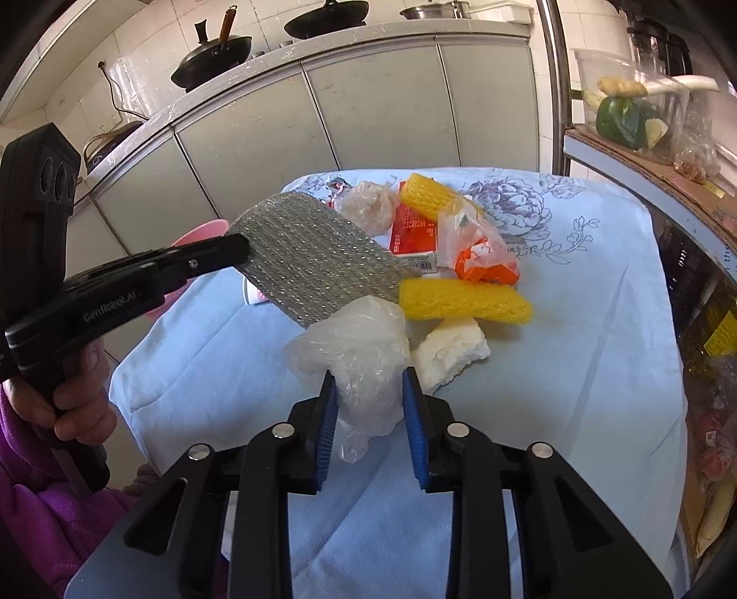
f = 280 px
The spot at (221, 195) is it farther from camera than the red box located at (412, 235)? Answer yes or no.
Yes.
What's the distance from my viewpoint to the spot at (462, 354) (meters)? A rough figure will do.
~0.16 m.
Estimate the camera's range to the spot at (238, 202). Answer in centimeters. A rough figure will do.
~75 cm.
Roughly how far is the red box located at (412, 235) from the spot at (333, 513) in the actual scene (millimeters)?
~217 mm.
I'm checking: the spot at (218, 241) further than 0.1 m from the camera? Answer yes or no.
Yes.
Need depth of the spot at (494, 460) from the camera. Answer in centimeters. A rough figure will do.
~6 cm.
